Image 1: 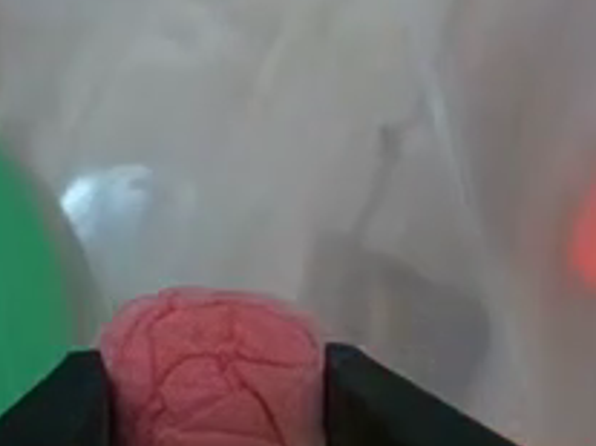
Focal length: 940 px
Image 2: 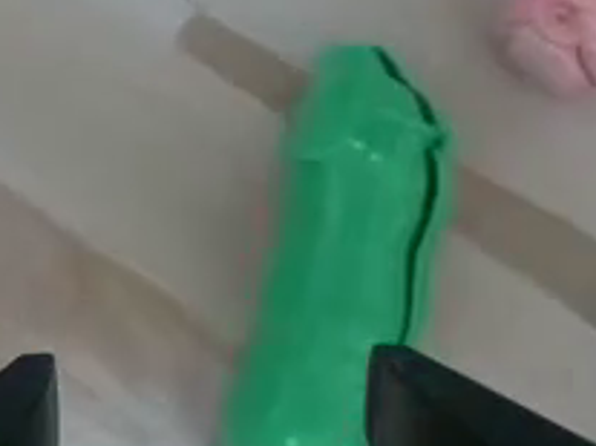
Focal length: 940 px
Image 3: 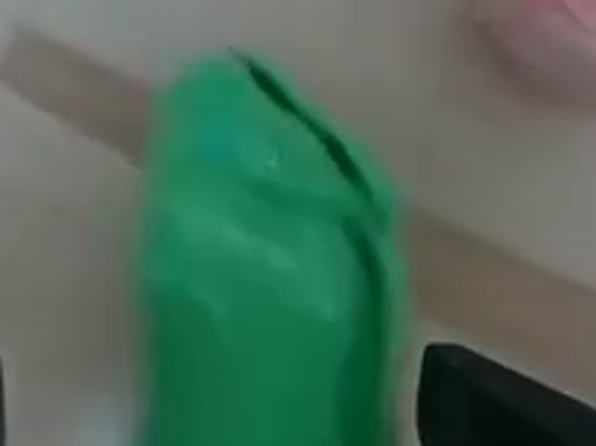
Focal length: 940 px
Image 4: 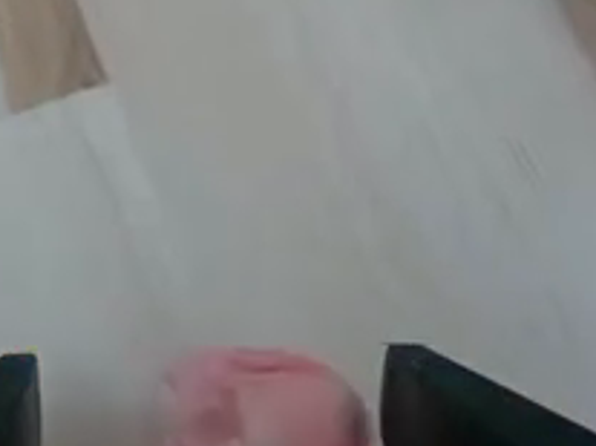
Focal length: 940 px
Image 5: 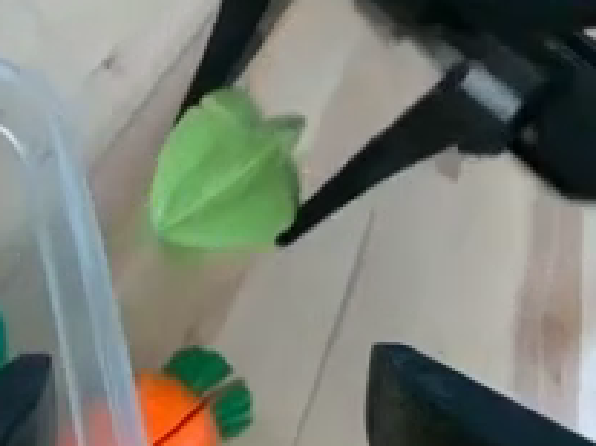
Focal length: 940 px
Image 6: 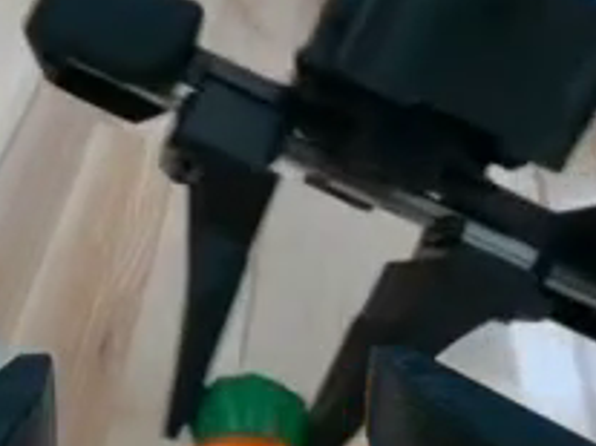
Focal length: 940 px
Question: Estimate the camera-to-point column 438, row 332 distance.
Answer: about 24.2 centimeters

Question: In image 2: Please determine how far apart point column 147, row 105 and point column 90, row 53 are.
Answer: about 1.6 centimeters

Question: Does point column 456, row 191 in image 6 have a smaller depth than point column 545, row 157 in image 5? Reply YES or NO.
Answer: YES

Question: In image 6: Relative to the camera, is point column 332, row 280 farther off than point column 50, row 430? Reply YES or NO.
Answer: YES

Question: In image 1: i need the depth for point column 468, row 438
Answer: about 8.3 centimeters

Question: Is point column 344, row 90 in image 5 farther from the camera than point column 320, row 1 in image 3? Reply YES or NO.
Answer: YES

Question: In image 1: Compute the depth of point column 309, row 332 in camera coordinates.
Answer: about 10.3 centimeters

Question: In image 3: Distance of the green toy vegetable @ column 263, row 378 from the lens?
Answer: about 9.4 centimeters

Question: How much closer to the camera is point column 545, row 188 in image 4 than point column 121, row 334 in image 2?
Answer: 4.2 centimeters

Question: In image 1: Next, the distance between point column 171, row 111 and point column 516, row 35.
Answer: about 7.3 centimeters

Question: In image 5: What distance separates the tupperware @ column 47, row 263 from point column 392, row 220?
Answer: about 25.8 centimeters

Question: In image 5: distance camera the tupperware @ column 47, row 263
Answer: about 25.5 centimeters

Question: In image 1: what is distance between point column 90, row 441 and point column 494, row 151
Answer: about 13.8 centimeters

